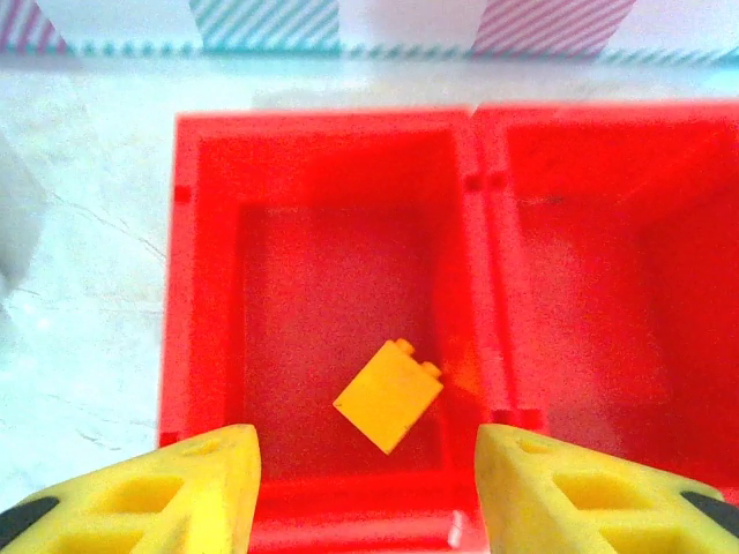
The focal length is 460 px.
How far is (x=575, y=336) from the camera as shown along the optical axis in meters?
0.239

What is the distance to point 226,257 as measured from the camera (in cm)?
20.8

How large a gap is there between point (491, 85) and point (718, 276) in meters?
0.178

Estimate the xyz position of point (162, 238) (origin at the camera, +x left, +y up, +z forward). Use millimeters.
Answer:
(110, 22, 248)

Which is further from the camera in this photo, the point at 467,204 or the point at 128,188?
the point at 128,188

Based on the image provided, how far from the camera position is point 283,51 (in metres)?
0.297

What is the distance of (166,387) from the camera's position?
15.4cm

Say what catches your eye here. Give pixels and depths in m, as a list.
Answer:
- yellow brick (387, 398): 0.197 m
- containers (208, 289): 0.180 m

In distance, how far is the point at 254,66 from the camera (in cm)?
29.1

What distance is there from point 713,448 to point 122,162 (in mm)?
333

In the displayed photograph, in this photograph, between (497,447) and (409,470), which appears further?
(409,470)

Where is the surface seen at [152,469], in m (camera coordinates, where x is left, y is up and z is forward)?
(0.033, -0.030, 0.071)

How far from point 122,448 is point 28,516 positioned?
7.35 inches

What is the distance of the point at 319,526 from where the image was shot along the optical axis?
17.5 cm

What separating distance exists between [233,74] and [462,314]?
0.212 metres

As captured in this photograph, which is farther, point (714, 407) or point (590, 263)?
point (590, 263)

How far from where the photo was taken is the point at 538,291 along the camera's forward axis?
0.244 meters

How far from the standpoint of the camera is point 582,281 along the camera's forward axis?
24.6 centimetres
